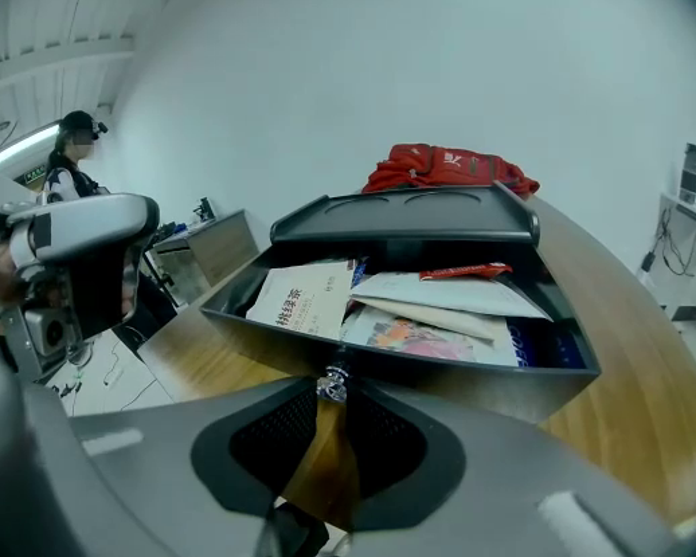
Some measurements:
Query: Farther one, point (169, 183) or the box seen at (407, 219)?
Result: Of point (169, 183) and the box seen at (407, 219), the one farther from the camera is point (169, 183).
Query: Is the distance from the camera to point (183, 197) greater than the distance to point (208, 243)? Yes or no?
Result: Yes
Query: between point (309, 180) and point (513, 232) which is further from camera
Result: Comparing how far point (309, 180) and point (513, 232) are from the camera, the farther is point (309, 180).
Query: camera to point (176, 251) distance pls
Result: The depth of point (176, 251) is 110.6 cm.
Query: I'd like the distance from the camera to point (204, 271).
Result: The range from the camera to point (204, 271) is 110.2 cm.
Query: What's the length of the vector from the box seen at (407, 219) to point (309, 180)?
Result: A string stretched from the box seen at (407, 219) to point (309, 180) would measure 101.6 cm.
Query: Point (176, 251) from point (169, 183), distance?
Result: The Euclidean distance from point (176, 251) to point (169, 183) measures 102.2 cm.
